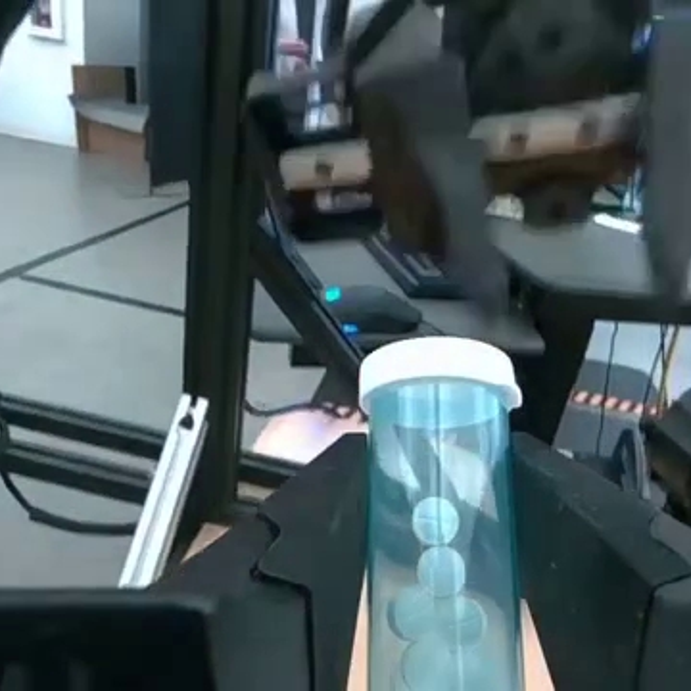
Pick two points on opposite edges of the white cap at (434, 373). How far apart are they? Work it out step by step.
True size ≈ 2.5 cm
Endpoints: (359, 373), (513, 373)
Size in pixels = 513 − 359 = 154 px
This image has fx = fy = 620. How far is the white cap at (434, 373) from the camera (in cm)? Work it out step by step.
Distance = focal length × true size / size in pixels = 620 × 2.5 / 154 = 10.1 cm
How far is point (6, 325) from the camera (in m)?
2.425
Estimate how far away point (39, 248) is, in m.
3.173
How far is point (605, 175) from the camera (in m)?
0.197
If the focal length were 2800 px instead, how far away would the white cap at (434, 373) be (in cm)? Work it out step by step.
Distance = focal length × true size / size in pixels = 2800 × 2.5 / 154 = 45.5 cm
